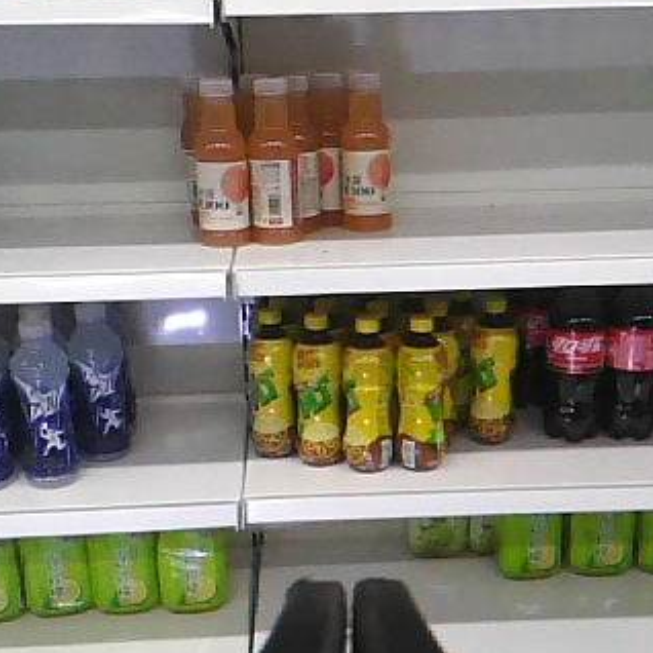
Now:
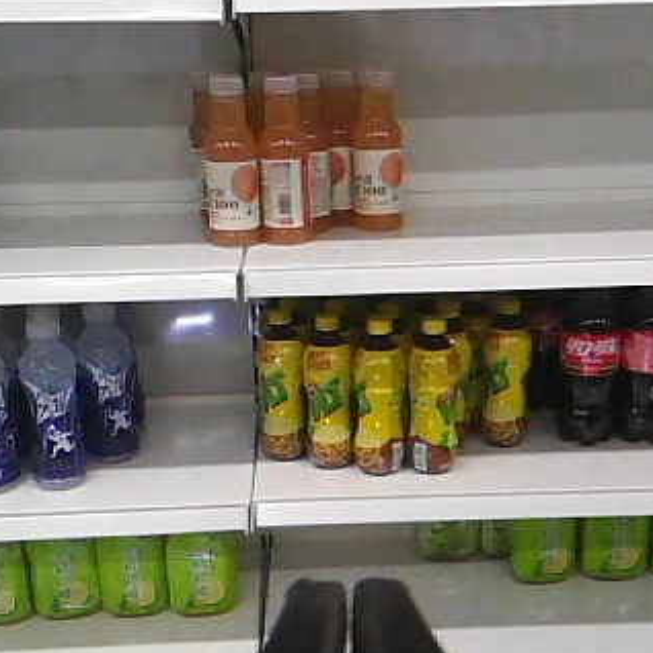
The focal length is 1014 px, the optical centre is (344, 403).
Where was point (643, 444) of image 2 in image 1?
[628, 441]
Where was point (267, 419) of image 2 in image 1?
[257, 418]
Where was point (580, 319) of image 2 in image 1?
[565, 317]
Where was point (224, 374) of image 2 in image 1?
[215, 373]
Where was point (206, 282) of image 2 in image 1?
[196, 281]
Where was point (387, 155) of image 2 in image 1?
[375, 156]
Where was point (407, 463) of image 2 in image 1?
[395, 460]
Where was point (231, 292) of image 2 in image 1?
[220, 291]
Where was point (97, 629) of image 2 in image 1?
[89, 626]
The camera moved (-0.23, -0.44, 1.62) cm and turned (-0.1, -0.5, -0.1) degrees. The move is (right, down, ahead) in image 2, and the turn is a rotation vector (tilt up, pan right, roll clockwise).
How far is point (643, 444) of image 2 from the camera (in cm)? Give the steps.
Match in image 1: (628, 441)
Lens distortion: small
With the camera's turn undone = (628, 441) rotated by (0.1, 0.5, 0.1) degrees = (637, 440)
Shift in x = 637 - 643 = -6 px, too small to triangulate
Estimated depth ≈ 138.1 cm
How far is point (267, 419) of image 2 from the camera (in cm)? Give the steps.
Match in image 1: (257, 418)
Lens distortion: small
With the camera's turn undone = (257, 418) rotated by (0.1, 0.5, 0.1) degrees = (266, 416)
Shift in y = 416 - 419 = -3 px, too small to triangulate
Estimated depth ≈ 135.0 cm
